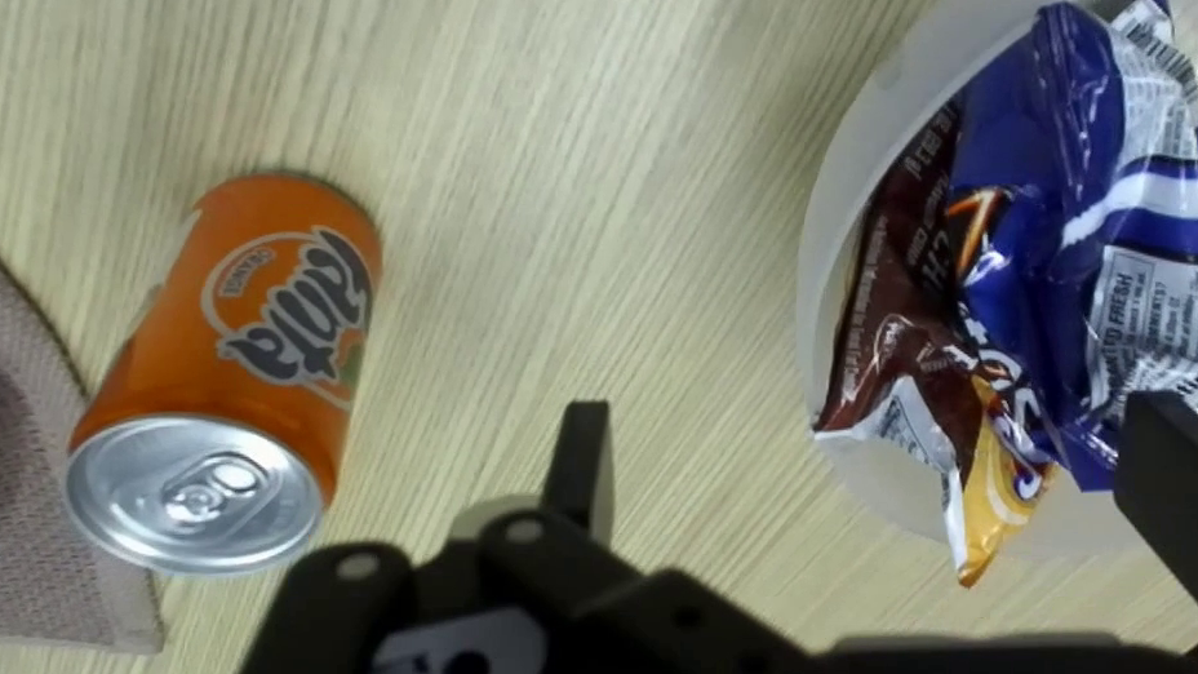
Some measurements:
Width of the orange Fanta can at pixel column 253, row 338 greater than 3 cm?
Yes.

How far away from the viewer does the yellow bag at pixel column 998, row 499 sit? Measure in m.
0.264 m.

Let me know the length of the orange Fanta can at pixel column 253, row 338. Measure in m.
0.114 m.

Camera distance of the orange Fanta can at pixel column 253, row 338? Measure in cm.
21.9 cm.

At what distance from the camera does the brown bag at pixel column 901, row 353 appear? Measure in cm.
24.6 cm.

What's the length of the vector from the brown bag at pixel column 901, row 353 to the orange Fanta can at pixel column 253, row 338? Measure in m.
0.159 m.

